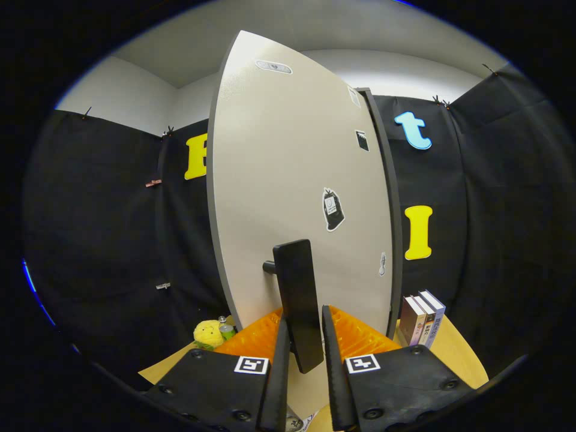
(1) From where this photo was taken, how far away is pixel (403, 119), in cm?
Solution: about 78.3 centimetres
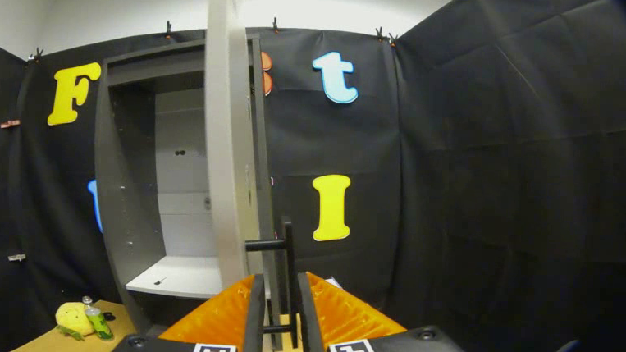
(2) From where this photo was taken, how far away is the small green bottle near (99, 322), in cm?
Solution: about 46.3 centimetres
